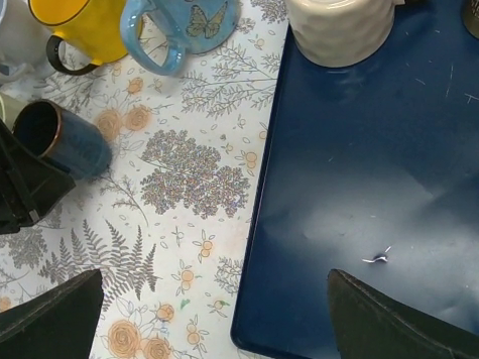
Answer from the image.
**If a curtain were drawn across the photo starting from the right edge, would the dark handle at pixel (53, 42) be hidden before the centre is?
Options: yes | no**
no

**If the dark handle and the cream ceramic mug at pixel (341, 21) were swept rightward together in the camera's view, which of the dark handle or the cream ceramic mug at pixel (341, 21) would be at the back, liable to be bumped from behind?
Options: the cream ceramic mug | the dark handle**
the dark handle

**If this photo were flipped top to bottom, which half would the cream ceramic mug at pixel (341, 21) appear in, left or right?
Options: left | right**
right

